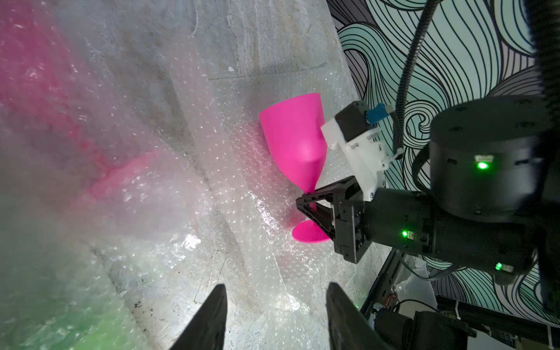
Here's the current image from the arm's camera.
> Which is farther out, the surface at (500, 22) or the surface at (176, 64)?
In terms of distance to the camera, between the surface at (500, 22) and the surface at (176, 64) the larger belongs to the surface at (500, 22).
> Taking 12 cm as the threshold, is the surface at (168, 202) beyond it from the camera?
Yes.
> Please tell me whether the surface at (272, 68) or the surface at (382, 211) is farther from the camera.
Of the surface at (272, 68) and the surface at (382, 211), the more remote from the camera is the surface at (272, 68).
> What's the distance from my viewpoint to the surface at (470, 264)?
From where the picture was taken, the surface at (470, 264) is about 15.2 cm away.
